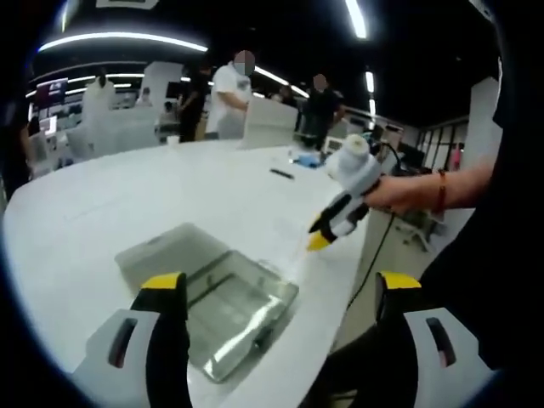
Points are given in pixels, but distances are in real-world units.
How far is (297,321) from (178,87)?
4.213m

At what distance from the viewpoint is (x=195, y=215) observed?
389mm

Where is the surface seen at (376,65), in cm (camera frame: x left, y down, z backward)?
(-214.0, -289.2, -274.6)

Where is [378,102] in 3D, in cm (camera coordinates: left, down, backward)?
(-306.0, -293.4, -441.1)

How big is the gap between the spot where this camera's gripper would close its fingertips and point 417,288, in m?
0.097

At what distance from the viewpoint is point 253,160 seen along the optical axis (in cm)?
94.1

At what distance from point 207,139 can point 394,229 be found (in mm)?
2732

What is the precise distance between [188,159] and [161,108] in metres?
4.153

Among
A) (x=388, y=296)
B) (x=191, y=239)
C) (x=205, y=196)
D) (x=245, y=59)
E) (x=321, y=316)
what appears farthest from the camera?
(x=245, y=59)

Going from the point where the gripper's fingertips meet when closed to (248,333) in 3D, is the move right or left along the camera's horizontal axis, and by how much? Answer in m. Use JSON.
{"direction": "left", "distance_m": 0.037}

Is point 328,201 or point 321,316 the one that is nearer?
point 321,316

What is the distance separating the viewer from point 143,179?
0.487 metres

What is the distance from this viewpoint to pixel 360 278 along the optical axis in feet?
4.556

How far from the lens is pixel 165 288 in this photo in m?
0.073

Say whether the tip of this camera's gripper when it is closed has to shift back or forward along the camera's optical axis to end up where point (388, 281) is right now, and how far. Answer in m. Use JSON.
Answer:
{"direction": "back", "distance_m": 0.040}

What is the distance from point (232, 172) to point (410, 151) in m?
3.651

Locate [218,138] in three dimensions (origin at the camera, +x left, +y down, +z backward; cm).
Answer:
(54.2, -51.4, -146.9)

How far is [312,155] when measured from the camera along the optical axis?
1.306 m

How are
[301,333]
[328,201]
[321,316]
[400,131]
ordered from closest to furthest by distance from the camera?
[301,333] < [321,316] < [328,201] < [400,131]

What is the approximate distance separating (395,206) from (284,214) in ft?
0.966

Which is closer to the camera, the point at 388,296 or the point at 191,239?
the point at 388,296

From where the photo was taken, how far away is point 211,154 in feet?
2.998

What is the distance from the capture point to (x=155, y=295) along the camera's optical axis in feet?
0.215

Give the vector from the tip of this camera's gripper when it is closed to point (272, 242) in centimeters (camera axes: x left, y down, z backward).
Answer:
(1.2, 4.2, -23.8)

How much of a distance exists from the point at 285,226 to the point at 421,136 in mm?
6324

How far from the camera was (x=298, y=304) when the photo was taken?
23.7 cm

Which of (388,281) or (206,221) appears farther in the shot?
(206,221)
